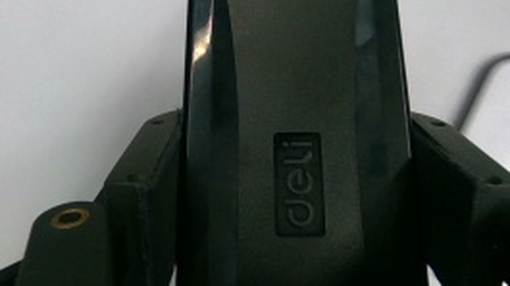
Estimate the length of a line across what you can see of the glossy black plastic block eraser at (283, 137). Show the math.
Actual size ~ 4.3 cm
Endpoints: (182, 139), (409, 136)
Apparent size = sqrt((409 - 182)**2 + (139 - 136)**2) = 227 px
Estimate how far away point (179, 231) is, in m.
0.08
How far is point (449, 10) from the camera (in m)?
0.21
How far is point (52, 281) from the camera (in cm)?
5.1
